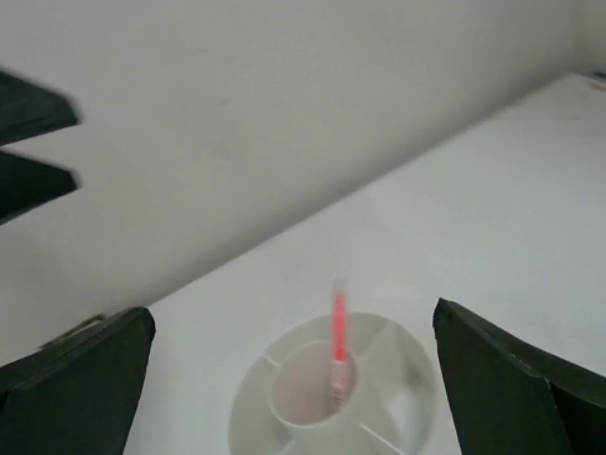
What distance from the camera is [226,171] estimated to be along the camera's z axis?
60.0cm

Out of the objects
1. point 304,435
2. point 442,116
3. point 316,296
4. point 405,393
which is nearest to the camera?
point 304,435

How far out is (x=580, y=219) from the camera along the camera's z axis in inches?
18.09

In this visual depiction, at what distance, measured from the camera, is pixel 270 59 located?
1.805 ft

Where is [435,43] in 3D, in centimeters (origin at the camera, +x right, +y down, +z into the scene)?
(16.1, -22.3, 60.5)

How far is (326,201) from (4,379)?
58.9 cm

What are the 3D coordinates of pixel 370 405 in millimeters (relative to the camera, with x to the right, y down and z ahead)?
(41, 108, 295)

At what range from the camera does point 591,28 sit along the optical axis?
644 millimetres

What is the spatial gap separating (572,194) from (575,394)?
472 millimetres

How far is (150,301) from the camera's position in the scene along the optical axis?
659mm

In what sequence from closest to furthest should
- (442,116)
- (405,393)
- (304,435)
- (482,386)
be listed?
(482,386)
(304,435)
(405,393)
(442,116)

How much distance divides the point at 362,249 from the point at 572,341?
9.23 inches

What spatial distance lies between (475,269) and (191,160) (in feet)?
1.099

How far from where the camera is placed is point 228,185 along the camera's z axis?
0.610 m

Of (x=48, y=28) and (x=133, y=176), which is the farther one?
(x=133, y=176)

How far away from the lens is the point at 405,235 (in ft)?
1.763

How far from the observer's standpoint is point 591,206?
466 millimetres

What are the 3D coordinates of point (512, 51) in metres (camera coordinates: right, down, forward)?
(0.273, -0.228, 0.645)

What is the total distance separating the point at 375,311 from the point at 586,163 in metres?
0.273

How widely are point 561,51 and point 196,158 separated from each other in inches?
19.92

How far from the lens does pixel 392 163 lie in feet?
2.200

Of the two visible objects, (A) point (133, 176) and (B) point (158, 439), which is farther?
(A) point (133, 176)

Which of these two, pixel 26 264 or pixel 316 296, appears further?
pixel 26 264
